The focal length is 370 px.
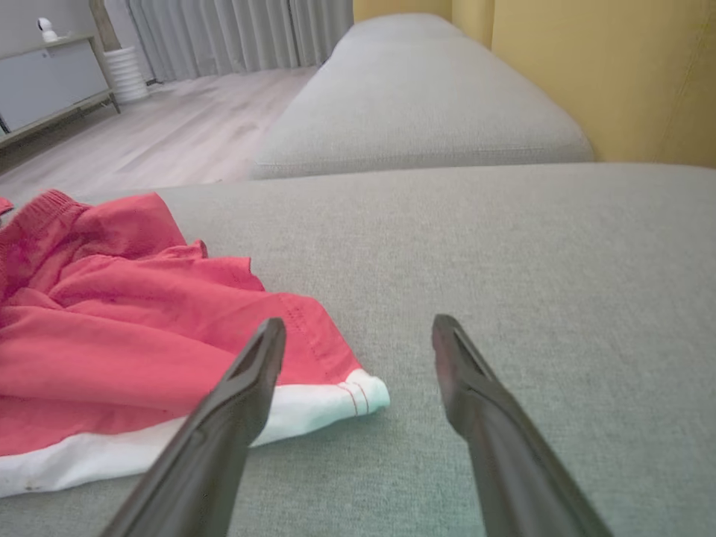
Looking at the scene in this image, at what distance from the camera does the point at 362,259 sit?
262mm

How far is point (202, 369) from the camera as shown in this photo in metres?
0.17

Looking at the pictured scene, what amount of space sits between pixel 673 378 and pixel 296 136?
1.905 ft

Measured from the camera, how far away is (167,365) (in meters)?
0.17

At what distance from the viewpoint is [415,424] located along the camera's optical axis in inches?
6.48

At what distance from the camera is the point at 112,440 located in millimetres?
169

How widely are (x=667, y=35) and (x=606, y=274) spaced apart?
40.6cm

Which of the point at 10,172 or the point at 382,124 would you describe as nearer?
the point at 382,124

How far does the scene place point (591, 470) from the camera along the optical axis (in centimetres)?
14.3

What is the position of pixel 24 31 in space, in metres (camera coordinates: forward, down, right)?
(2.324, -1.528, -2.136)

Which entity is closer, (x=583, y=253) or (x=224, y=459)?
(x=224, y=459)

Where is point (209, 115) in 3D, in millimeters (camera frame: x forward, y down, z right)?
(2314, -936, -911)

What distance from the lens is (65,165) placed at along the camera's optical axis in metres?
1.85

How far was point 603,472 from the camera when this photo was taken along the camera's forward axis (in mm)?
143

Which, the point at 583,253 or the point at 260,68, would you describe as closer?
the point at 583,253

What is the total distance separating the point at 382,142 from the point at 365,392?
18.95 inches

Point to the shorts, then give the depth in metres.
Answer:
(98, 351), 0.177 metres

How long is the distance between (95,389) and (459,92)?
71.1cm
